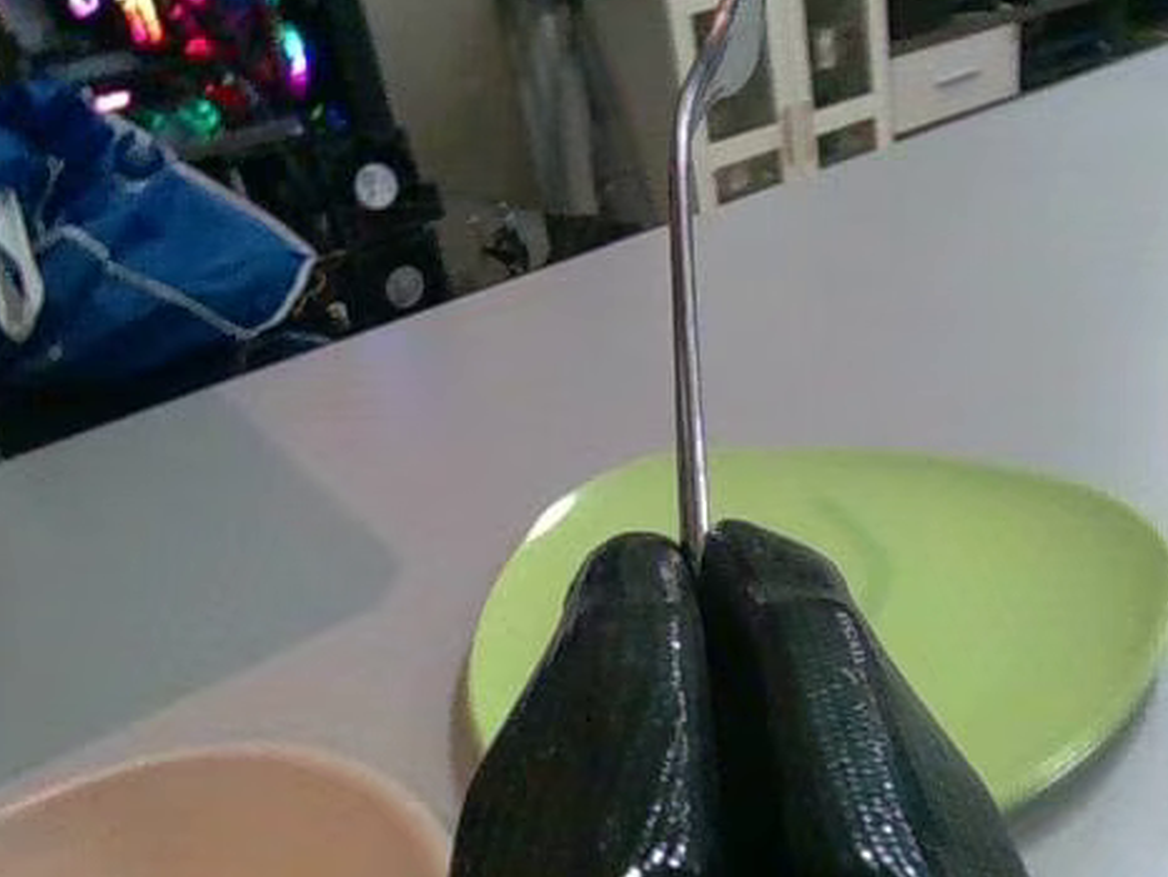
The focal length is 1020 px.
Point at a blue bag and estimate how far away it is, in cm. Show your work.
Pixel: (86, 261)
Edges: (109, 119), (109, 384)
Size in the image = 384 - 119 = 265 px
Actual size ~ 20.9 cm
Distance = focal length * actual size / size in the image = 1020 * 20.9 / 265 = 80.4 cm
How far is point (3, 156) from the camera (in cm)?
73.1
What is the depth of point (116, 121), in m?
0.827
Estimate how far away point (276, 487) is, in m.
0.523
